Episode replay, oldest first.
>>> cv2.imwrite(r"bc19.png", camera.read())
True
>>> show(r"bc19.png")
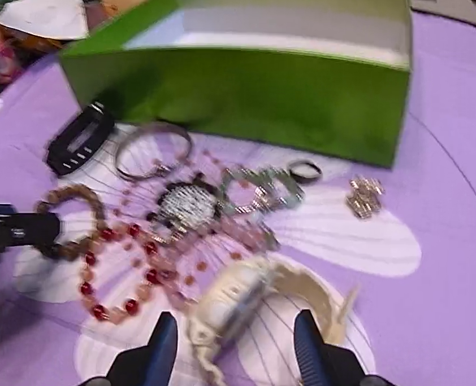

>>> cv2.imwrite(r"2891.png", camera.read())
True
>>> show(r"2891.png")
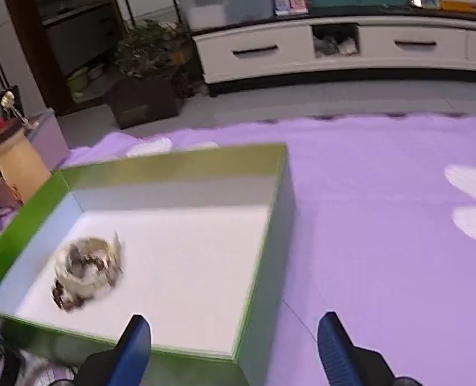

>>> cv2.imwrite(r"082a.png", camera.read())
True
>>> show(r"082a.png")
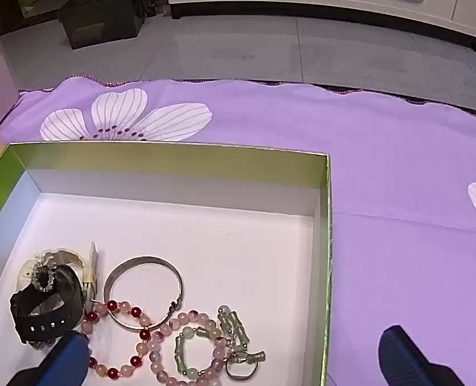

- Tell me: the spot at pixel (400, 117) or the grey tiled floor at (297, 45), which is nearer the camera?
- The spot at pixel (400, 117)
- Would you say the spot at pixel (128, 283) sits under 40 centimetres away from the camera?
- Yes
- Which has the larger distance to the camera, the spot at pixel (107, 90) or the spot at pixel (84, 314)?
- The spot at pixel (107, 90)
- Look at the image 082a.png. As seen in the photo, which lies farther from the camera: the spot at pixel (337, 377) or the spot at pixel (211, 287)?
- The spot at pixel (211, 287)
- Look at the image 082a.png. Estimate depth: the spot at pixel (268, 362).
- 21.4 centimetres
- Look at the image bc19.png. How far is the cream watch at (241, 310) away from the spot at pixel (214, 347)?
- 1.8 centimetres
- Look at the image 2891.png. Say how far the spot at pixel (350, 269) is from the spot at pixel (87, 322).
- 23.3 centimetres
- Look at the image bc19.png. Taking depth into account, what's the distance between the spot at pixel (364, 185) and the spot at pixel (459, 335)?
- 10.0 centimetres
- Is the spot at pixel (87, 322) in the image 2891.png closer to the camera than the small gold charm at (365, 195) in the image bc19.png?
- No
